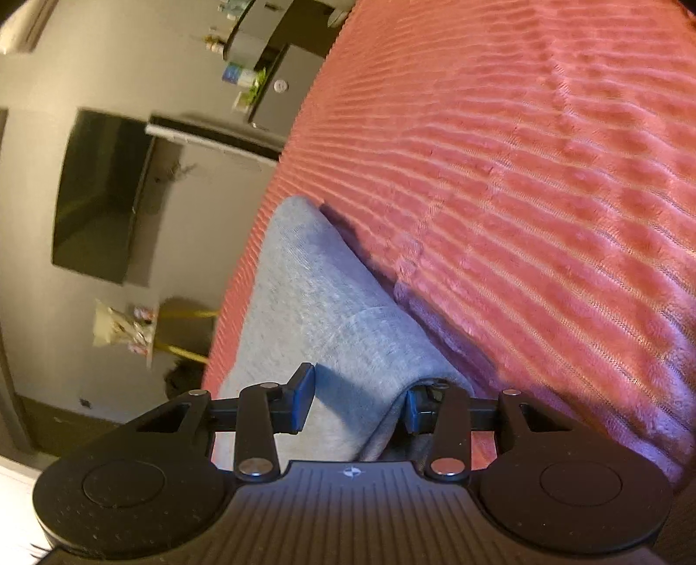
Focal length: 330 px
The bed @ (545,174): less than 0.069 m from camera?
No.
